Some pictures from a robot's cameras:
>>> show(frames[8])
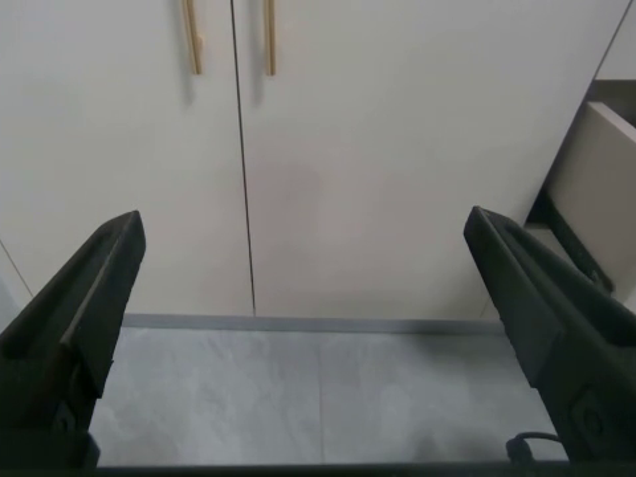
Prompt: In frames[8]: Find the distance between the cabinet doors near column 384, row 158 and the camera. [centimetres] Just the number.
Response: 54.1

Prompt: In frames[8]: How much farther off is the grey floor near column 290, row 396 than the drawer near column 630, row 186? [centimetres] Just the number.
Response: 31.8

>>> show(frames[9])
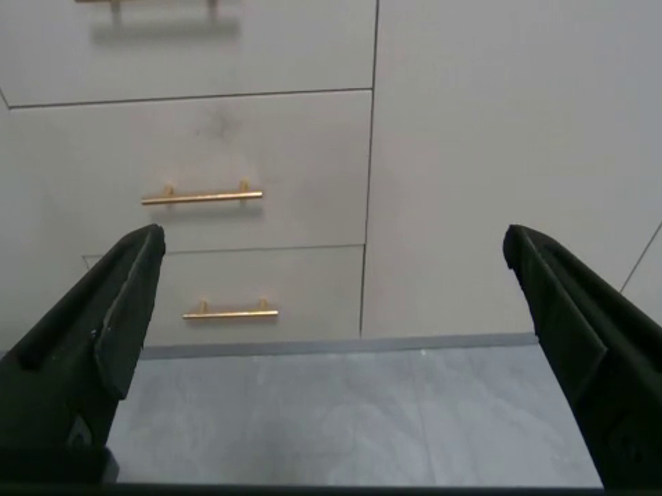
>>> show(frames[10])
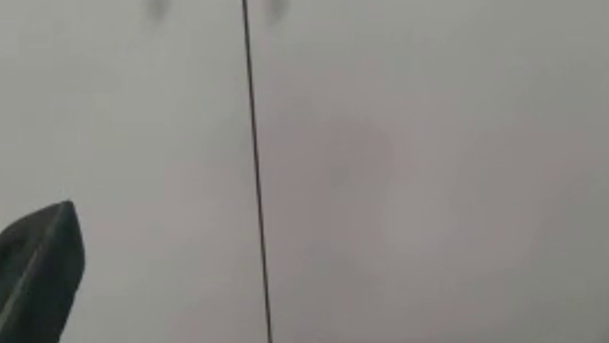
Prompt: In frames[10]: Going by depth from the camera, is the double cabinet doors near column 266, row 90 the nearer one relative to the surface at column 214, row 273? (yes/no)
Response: yes

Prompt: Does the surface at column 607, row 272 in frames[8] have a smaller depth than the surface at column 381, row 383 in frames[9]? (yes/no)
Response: yes

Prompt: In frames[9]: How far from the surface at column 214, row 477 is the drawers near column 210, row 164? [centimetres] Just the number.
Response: 49.6

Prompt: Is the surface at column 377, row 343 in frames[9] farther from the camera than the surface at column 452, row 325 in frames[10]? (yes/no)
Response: yes

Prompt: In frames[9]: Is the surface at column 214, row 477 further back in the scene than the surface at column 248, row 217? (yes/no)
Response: yes

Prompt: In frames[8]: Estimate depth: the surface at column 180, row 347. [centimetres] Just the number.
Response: 84.2

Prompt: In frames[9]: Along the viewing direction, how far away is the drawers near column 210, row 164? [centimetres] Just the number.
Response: 51.4

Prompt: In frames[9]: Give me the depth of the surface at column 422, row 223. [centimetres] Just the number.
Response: 59.0

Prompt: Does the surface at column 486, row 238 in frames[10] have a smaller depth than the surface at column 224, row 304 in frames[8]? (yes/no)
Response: yes

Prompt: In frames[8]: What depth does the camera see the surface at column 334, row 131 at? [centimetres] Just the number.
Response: 51.6

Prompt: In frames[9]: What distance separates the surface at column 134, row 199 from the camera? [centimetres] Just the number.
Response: 54.3

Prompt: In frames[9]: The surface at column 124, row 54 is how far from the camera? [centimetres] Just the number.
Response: 42.8

